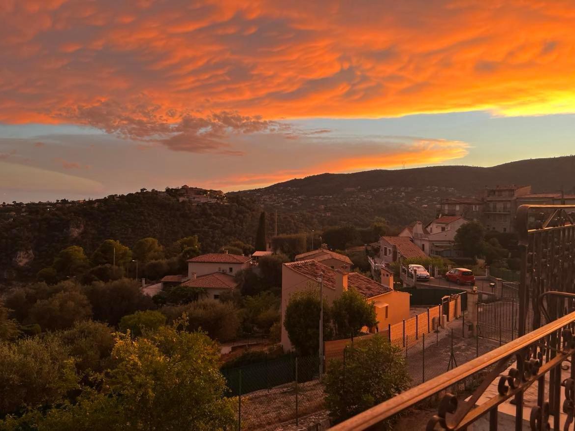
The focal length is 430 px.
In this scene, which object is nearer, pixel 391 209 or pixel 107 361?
pixel 107 361

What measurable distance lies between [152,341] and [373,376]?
6060 mm

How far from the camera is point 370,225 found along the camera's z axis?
2376 inches

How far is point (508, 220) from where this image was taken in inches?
1828

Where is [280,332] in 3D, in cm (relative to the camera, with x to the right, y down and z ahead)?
(-35, 623, 2305)

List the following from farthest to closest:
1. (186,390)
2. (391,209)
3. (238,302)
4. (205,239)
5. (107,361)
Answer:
(391,209)
(205,239)
(238,302)
(107,361)
(186,390)

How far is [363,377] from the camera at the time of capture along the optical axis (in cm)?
1091

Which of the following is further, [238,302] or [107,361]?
[238,302]

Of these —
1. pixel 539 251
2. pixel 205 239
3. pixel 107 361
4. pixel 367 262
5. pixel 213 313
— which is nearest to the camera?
pixel 539 251

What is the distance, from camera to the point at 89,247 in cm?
5297

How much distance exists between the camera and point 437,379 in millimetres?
1580

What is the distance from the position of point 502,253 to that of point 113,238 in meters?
44.1

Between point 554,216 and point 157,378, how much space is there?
8.68 m

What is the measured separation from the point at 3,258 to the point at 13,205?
28.4 meters

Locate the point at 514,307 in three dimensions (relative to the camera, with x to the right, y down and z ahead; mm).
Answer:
(9001, 3640, 17218)

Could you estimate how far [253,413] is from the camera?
484 inches

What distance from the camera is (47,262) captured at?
49.2m

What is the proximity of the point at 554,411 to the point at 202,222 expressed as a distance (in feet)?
194

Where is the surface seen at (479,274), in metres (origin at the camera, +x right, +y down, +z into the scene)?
(14.25, 4.37, 32.22)

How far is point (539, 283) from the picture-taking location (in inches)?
164

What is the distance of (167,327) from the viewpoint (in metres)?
13.1

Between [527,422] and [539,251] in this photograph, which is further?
[539,251]

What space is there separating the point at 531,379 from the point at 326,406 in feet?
32.4
